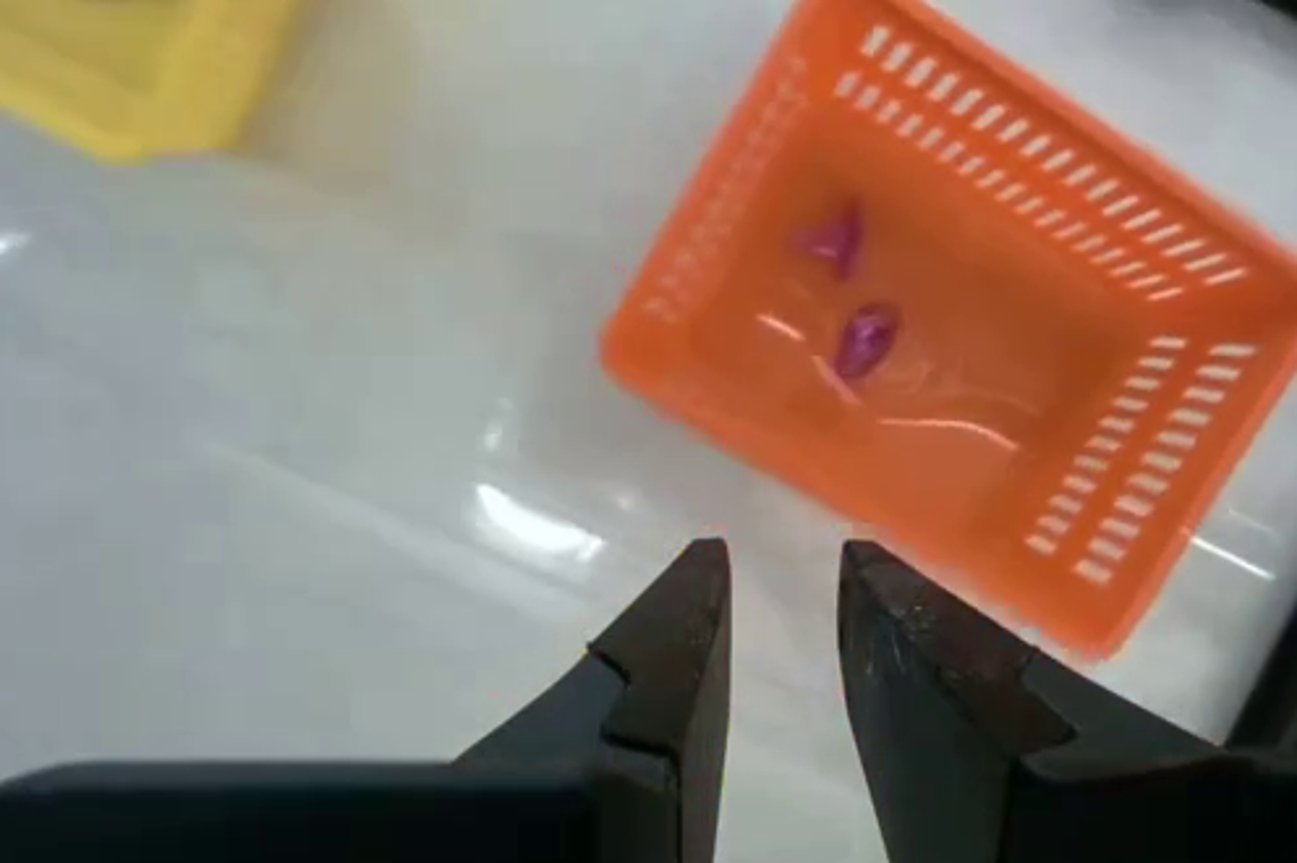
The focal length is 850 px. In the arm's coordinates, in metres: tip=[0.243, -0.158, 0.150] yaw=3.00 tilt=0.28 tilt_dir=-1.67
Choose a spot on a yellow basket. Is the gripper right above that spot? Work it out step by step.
Yellow basket: at (126, 61)
Going straight down, the gripper lands at: (759, 468)
Gap right in the image ≈ -0.179 m
Gap up in the image ≈ 0.117 m
Image right, in the arm's axes = (cos(yaw), sin(yaw)) = (cos(3.00), sin(3.00)) = (-0.990, 0.141)
Image up, in the arm's axes = (-sin(yaw), cos(yaw)) = (-0.141, -0.990)
Move = gap right * image right + gap up * image up = -0.179 * (-0.990, 0.141) + 0.117 * (-0.141, -0.990) = (0.161, -0.141) m
New position = tip + move = (0.243, -0.158) + (0.161, -0.141) = (0.404, -0.299) m
Length of the move = sqrt(0.161^2 + (-0.141)^2) = 0.214 m
Lined up (within 0.02 m)? 0.214 >= 0.02, so no
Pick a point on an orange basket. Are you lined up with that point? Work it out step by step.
Orange basket: at (1096, 336)
Going straight down, the gripper lands at: (759, 468)
Gap right in the image ≈ 0.105 m
Gap up in the image ≈ 0.041 m
Image right, in the arm's axes = (cos(yaw), sin(yaw)) = (cos(3.00), sin(3.00)) = (-0.990, 0.141)
Image up, in the arm's axes = (-sin(yaw), cos(yaw)) = (-0.141, -0.990)
Move = gap right * image right + gap up * image up = 0.105 * (-0.990, 0.141) + 0.041 * (-0.141, -0.990) = (-0.110, -0.026) m
New position = tip + move = (0.243, -0.158) + (-0.110, -0.026) = (0.133, -0.184) m
Length of the move = sqrt((-0.110)^2 + (-0.026)^2) = 0.113 m
Lined up (within 0.02 m)? 0.113 >= 0.02, so no
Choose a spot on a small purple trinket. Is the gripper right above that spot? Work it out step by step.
Small purple trinket: at (874, 322)
Going straight down, the gripper lands at: (759, 468)
Gap right in the image ≈ 0.035 m
Gap up in the image ≈ 0.044 m
Image right, in the arm's axes = (cos(yaw), sin(yaw)) = (cos(3.00), sin(3.00)) = (-0.990, 0.141)
Image up, in the arm's axes = (-sin(yaw), cos(yaw)) = (-0.141, -0.990)
Move = gap right * image right + gap up * image up = 0.035 * (-0.990, 0.141) + 0.044 * (-0.141, -0.990) = (-0.041, -0.039) m
New position = tip + move = (0.243, -0.158) + (-0.041, -0.039) = (0.202, -0.197) m
Length of the move = sqrt((-0.041)^2 + (-0.039)^2) = 0.057 m
Lined up (within 0.02 m)? 0.057 >= 0.02, so no
